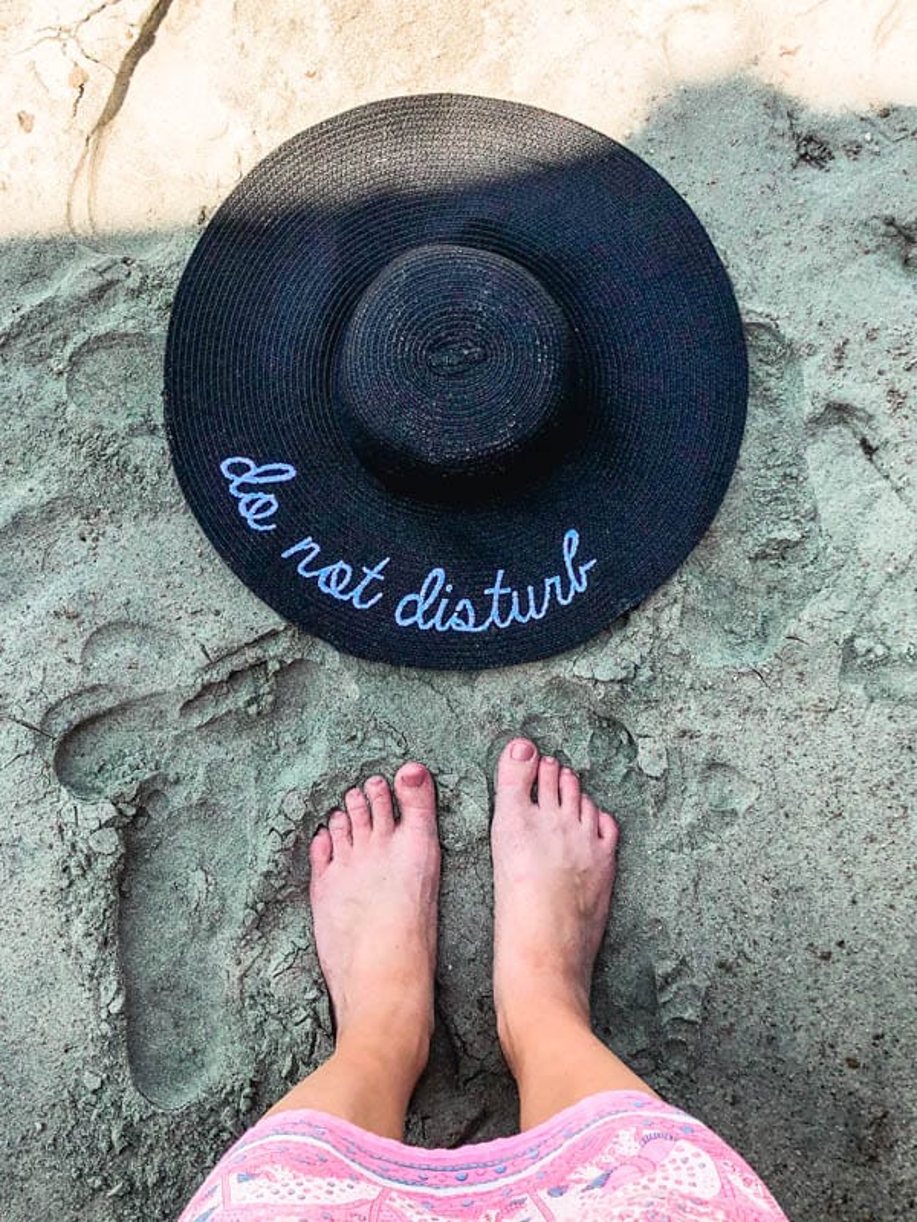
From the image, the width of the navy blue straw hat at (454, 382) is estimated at 44.0 cm.
